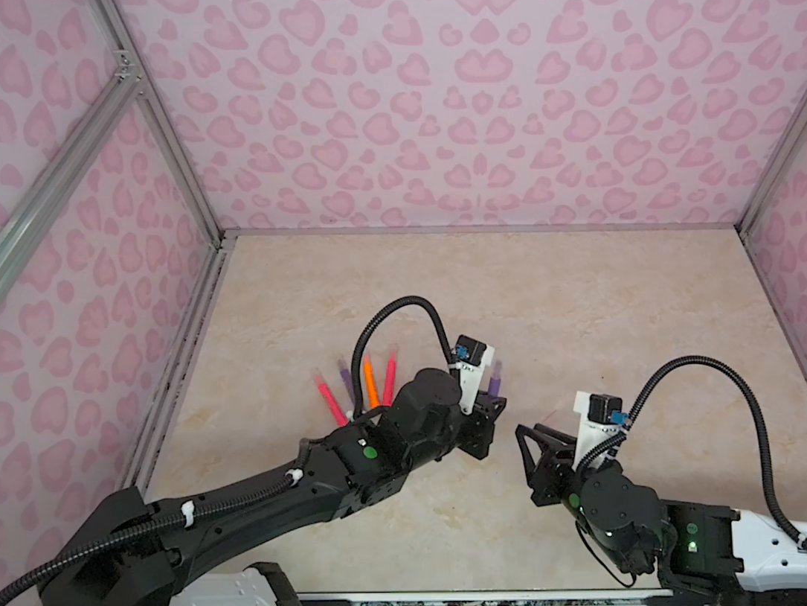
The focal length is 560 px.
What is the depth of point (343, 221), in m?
1.257
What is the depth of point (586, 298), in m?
1.117
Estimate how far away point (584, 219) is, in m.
1.260
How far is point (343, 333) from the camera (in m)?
1.074
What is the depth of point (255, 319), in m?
1.086
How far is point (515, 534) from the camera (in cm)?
83.3
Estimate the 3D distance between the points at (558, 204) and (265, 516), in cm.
91.5
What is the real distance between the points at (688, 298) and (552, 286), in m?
0.269
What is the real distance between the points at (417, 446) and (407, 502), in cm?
30.5
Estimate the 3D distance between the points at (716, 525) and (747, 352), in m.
0.568
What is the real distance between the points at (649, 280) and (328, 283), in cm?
66.2
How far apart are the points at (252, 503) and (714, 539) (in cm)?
44.3
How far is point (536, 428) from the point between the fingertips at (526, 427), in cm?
1.5
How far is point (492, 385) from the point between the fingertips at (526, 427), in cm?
7.4
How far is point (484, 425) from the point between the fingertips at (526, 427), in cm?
8.0
